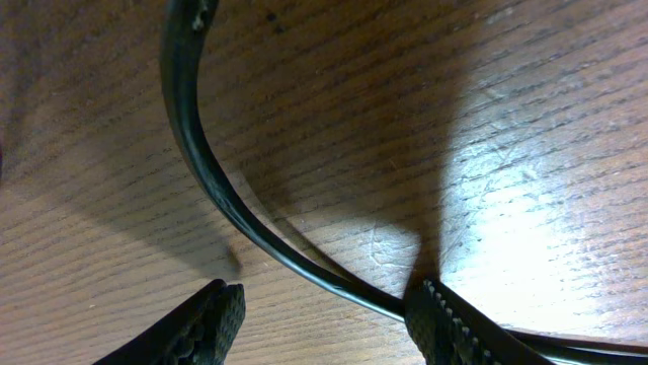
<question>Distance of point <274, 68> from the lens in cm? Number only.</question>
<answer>6</answer>
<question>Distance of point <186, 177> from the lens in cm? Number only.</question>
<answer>8</answer>
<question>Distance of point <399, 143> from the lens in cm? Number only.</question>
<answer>7</answer>
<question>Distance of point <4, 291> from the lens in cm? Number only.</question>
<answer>11</answer>
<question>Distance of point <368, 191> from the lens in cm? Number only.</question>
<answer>8</answer>
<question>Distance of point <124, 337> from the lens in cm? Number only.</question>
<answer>12</answer>
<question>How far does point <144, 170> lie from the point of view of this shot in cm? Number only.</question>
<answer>8</answer>
